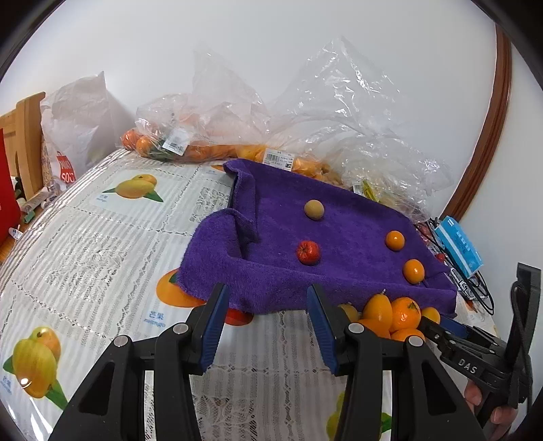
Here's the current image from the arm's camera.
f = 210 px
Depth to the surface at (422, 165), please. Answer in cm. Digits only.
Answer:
22.9
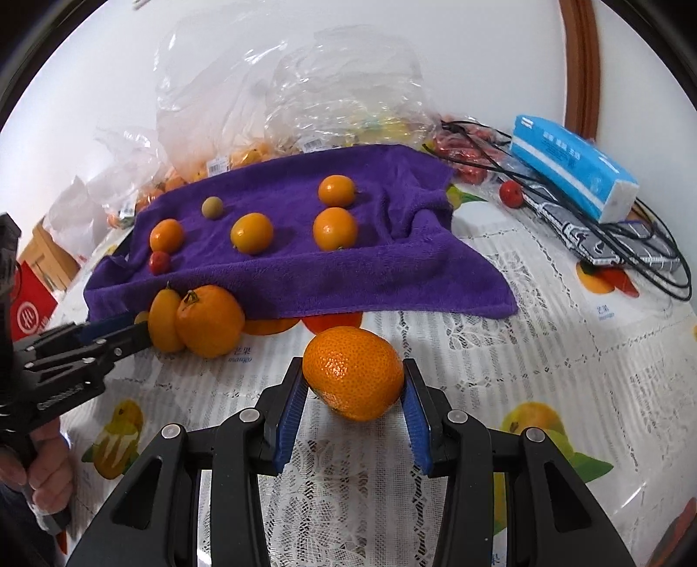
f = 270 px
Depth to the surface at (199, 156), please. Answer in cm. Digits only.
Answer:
32.8
